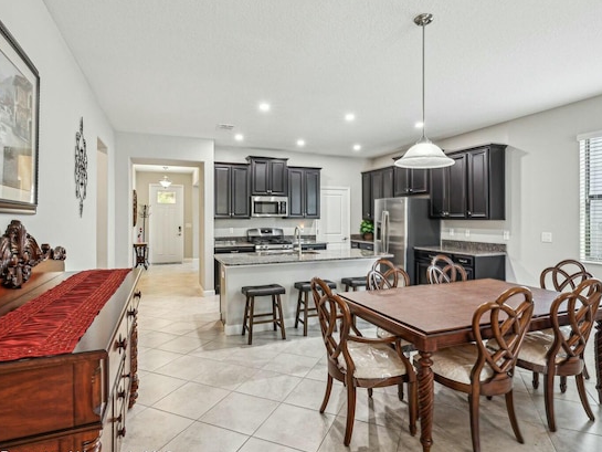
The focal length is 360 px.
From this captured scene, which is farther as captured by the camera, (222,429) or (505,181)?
(505,181)

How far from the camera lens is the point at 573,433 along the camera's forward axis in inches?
88.6

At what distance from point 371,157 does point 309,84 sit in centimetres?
486

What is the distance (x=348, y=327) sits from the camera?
2.07m

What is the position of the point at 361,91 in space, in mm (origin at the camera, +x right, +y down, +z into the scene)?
(677, -1502, 3898)

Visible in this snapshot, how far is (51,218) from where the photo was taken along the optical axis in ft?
8.06

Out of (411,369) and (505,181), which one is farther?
(505,181)

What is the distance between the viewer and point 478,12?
236 centimetres

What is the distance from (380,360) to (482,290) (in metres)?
1.39

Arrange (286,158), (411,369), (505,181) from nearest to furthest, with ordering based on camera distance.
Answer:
1. (411,369)
2. (505,181)
3. (286,158)

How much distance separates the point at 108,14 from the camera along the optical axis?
95.2 inches

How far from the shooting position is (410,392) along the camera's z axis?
225 centimetres

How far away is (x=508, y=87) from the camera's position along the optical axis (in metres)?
3.75

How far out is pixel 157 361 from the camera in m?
3.38

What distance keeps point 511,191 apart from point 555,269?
197 centimetres

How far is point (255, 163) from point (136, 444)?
5.29 metres

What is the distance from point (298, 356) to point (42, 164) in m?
2.65

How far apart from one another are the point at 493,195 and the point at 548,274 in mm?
1257

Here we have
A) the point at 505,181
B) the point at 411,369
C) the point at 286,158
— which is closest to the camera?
the point at 411,369

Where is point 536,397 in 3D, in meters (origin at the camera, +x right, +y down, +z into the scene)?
(1.79, 1.30, 2.72)

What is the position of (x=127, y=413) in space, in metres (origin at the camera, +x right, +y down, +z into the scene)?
(-1.18, 1.27, 2.46)

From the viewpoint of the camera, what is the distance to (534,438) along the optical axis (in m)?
2.21

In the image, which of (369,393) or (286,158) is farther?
(286,158)
